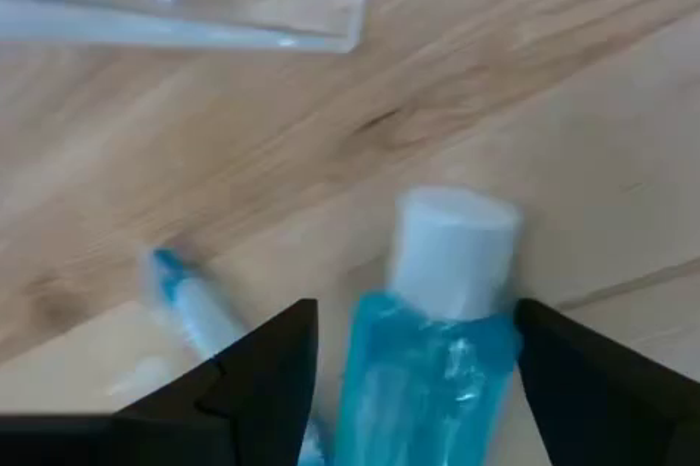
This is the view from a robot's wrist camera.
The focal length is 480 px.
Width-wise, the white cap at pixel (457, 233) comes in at 2.4 cm.
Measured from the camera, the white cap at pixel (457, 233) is 9.6 cm away.
